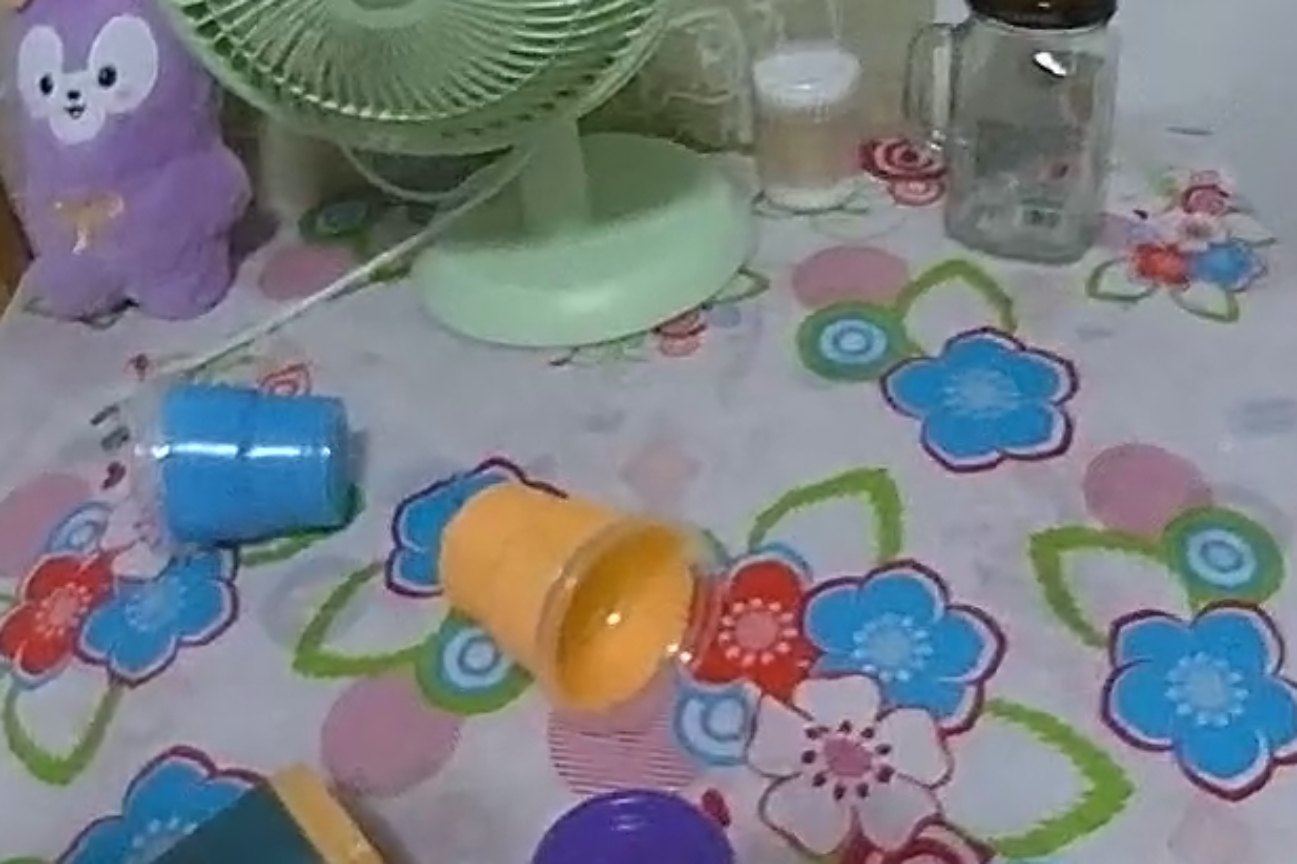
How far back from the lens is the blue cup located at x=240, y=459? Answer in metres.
Approx. 0.483 metres
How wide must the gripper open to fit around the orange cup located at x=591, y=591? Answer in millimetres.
Approx. 61 millimetres
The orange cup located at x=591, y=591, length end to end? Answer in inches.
Approx. 3.4 inches
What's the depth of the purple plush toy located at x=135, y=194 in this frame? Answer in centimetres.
Approx. 59.2 centimetres
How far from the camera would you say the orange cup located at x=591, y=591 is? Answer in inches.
Approx. 17.4 inches
